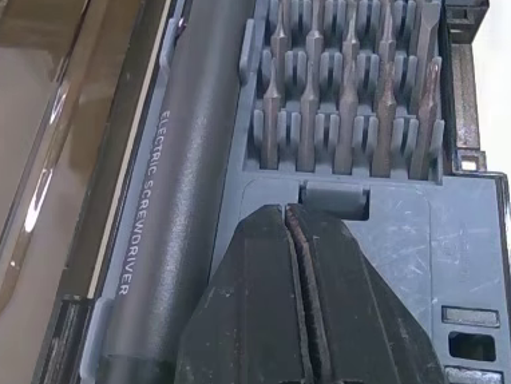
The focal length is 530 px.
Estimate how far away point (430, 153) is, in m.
0.110
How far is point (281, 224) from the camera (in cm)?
9.1
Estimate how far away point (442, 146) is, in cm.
11.1
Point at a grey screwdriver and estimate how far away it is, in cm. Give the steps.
Location: (195, 126)
Opposite edges: (159, 144), (227, 161)
Size in pixels = √((227 − 159)² + (161 − 144)²) = 70 px
Actual size ≈ 1.4 cm
Distance from the camera = focal length × actual size ÷ size in pixels = 530 × 1.4 ÷ 70 = 10.6 cm
